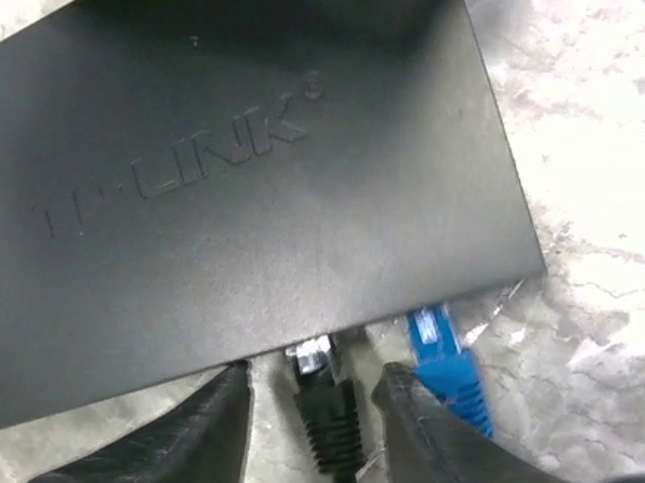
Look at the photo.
From the camera's view, to reach the black moulded network plug @ (325, 390), which way must the blue plug @ (444, 356) travel horizontally? -> Left.
As pictured, are the gripper fingers to the left or the right of the thin matte-black rectangular switch box @ (206, 175)? -> Right.
With respect to the picture, does the black moulded network plug @ (325, 390) head down or up to reach the thin matte-black rectangular switch box @ (206, 175)? -> Up.
quick one: in the image, would the thin matte-black rectangular switch box @ (206, 175) go down or up to get to the blue plug @ (444, 356)? -> Down.
